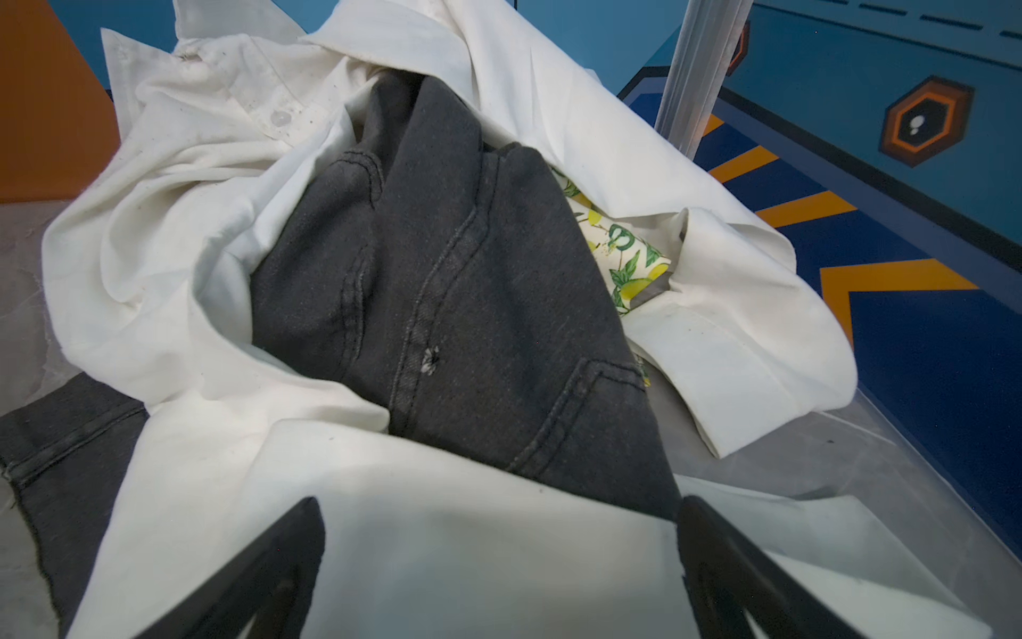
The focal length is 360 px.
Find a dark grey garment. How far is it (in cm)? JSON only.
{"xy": [442, 304], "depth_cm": 12.4}
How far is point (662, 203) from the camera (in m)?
0.261
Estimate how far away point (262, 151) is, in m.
0.209
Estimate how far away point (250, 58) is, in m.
0.215
